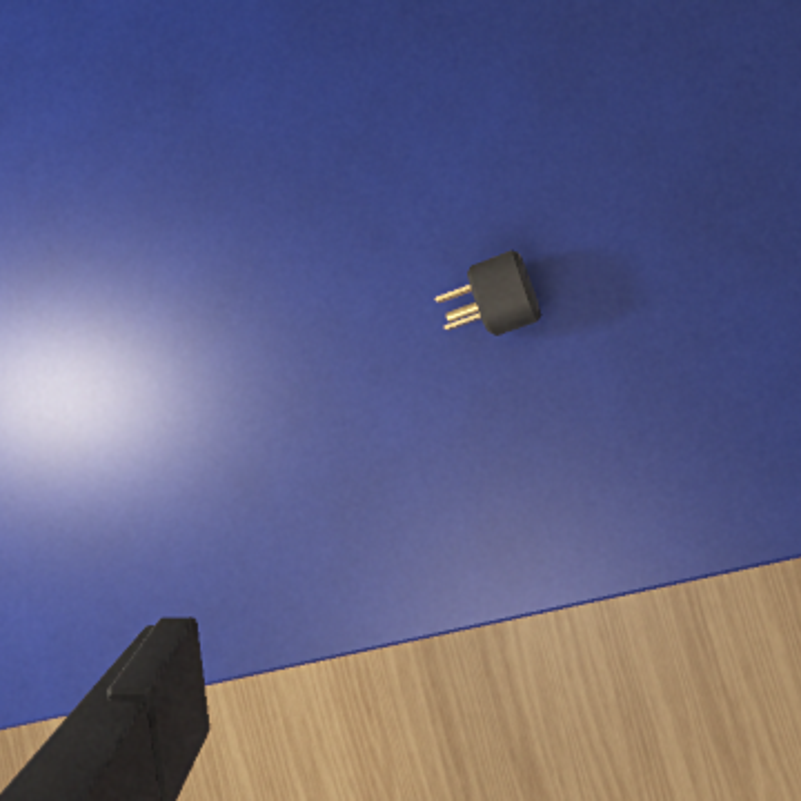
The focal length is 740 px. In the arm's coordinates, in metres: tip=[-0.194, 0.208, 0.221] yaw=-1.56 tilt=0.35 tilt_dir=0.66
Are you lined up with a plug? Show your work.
Plug: pixel (497, 297)
Going straight down, the gripper lands at: (602, 495)
Offset right in the picture ≈ -0.039 m
Offset up in the picture ≈ 0.083 m
Picture right, in the arm's axes = (cos(yaw), sin(yaw)) = (cos(-1.56), sin(-1.56)) = (0.011, -1.000)
Picture up, in the arm's axes = (-sin(yaw), cos(yaw)) = (1.000, 0.011)
Move = offset right × picture right + offset up × picture up = -0.039 × (0.011, -1.000) + 0.083 × (1.000, 0.011) = (0.083, 0.040) m
New position = tip + move = (-0.194, 0.208) + (0.083, 0.040) = (-0.111, 0.248) m
Distance to move = √(0.083² + 0.040²) = 0.092 m
Lined up (within 0.02 m)? 0.092 ≥ 0.02, so no
